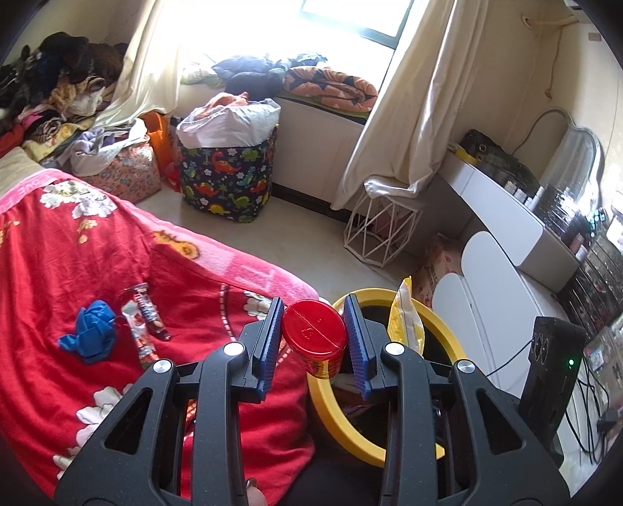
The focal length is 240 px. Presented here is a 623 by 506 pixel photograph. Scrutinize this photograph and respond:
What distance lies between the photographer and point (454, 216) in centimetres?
130.7

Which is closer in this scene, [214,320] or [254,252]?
[214,320]

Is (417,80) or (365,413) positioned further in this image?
(417,80)

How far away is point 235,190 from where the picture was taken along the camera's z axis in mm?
1102

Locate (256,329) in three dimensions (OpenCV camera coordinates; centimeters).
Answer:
(-2.3, 3.4, 9.4)

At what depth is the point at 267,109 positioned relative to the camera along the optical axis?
3.337ft

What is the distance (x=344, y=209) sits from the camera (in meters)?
1.450

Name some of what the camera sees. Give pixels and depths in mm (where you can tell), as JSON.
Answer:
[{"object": "curtains", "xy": [421, 97], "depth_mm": 899}, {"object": "window", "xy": [350, 19]}]

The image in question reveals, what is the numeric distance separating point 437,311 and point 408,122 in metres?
0.892

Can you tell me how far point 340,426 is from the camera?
180 mm

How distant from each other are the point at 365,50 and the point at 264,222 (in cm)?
163.0

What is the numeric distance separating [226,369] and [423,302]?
46.90 inches

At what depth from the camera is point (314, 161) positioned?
138.2cm

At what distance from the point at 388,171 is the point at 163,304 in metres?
1.221

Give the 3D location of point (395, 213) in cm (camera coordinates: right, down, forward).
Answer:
(43.5, -17.6, 118.6)

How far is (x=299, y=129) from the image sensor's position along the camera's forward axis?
4.200ft

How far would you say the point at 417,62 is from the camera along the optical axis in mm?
816

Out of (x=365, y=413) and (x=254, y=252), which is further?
(x=254, y=252)
